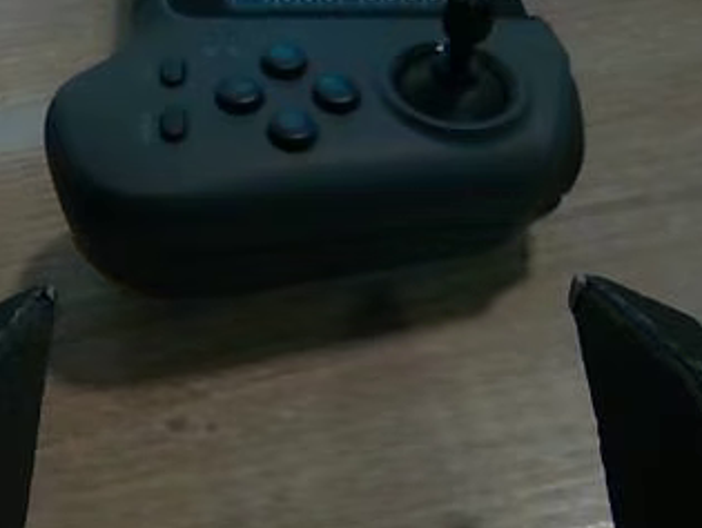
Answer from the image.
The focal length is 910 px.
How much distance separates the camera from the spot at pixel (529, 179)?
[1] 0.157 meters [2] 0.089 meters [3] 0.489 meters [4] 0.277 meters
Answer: 1
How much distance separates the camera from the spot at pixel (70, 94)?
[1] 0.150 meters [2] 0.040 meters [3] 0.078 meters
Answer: 1
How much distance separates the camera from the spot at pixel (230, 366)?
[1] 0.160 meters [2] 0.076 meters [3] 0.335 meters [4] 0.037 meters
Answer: 1
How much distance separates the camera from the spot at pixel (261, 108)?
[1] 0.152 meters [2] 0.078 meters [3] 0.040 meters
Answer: 1
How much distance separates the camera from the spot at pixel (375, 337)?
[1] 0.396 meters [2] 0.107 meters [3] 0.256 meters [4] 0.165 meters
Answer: 4
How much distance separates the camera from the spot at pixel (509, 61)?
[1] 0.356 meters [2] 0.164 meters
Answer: 2
